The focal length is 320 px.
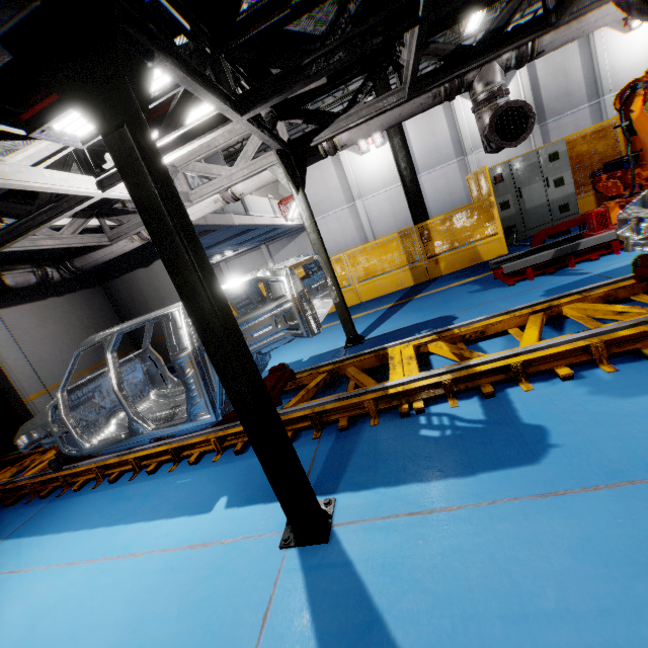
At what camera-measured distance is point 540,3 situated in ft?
53.3

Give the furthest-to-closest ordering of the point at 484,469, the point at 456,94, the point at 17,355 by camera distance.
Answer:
1. the point at 17,355
2. the point at 456,94
3. the point at 484,469

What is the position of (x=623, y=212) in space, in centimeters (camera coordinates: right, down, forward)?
(343, -128, 372)

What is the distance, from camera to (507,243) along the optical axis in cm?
950

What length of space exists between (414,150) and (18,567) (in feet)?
84.2

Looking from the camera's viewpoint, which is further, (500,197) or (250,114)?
(500,197)

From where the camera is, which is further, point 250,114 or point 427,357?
point 427,357

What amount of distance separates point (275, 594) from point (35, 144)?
15.2ft

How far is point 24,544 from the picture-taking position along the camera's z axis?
362 cm

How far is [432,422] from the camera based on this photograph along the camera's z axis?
9.78 ft

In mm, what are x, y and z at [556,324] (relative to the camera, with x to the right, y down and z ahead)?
(2776, 6, 3871)

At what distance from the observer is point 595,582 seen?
147 cm

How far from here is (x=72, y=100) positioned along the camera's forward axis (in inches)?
67.4

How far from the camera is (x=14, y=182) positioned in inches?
119

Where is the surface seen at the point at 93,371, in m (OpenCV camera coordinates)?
(-6.76, 1.38, 9.51)

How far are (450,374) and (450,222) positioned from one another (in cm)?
638

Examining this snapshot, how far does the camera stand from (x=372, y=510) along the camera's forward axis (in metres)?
2.30

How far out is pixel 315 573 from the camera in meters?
2.01

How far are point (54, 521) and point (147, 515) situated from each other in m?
1.60

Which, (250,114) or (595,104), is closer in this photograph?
(250,114)

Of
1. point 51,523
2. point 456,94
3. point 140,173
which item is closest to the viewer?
point 140,173

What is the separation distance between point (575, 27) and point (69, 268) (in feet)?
31.6

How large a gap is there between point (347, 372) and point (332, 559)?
2.50 meters
